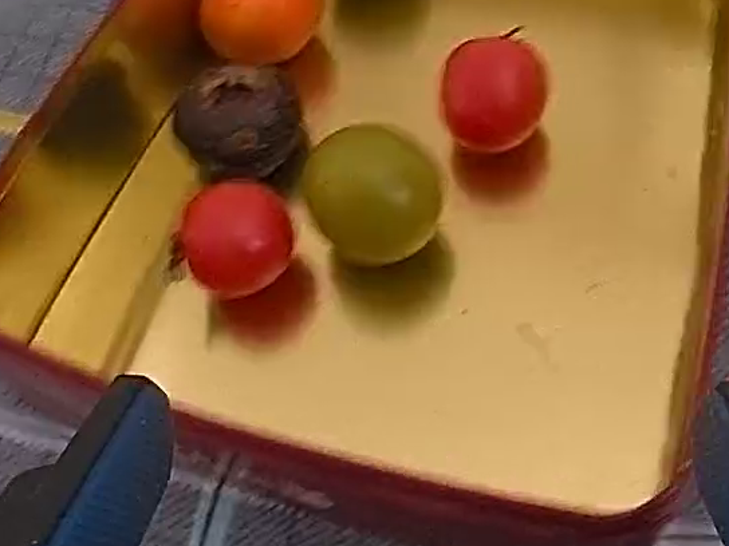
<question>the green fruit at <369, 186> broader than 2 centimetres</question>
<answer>Yes.</answer>
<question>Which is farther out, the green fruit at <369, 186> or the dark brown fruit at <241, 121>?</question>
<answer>The dark brown fruit.</answer>
